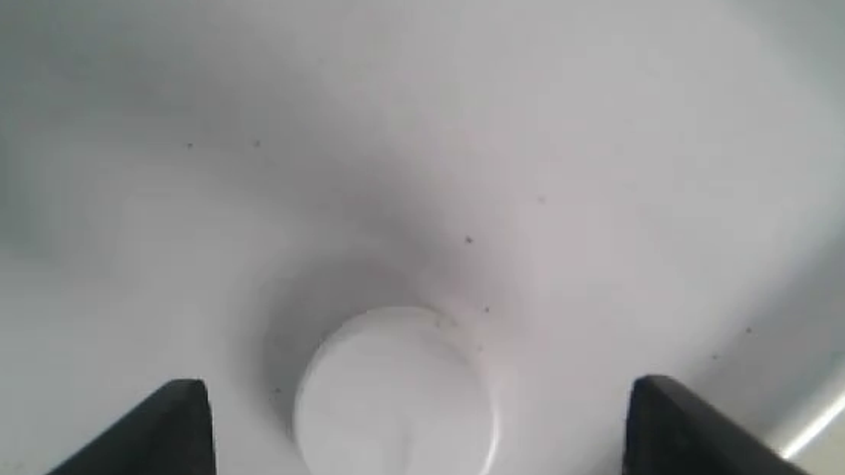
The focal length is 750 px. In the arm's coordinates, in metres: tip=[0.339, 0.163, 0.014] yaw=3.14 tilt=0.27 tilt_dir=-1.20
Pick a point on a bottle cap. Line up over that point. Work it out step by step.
Bottle cap: pixel (398, 413)
Spot straight below the gripper: (434, 372)
Offset right in the picture ≈ -0.007 m
Offset up in the picture ≈ -0.009 m
Picture right, in the arm's axes = (cos(yaw), sin(yaw)) = (cos(3.14), sin(3.14)) = (-1.000, 0.002)
Picture up, in the arm's axes = (-sin(yaw), cos(yaw)) = (-0.002, -1.000)
Move = offset right × picture right + offset up × picture up = -0.007 × (-1.000, 0.002) + (-0.009) × (-0.002, -1.000) = (0.007, 0.009) m
Target = tip + move = (0.339, 0.163) + (0.007, 0.009) = (0.346, 0.172) m
Distance to move = √(0.007² + 0.009²) = 0.011 m
Lined up before moving (within 0.02 m)? 0.011 < 0.02, so yes
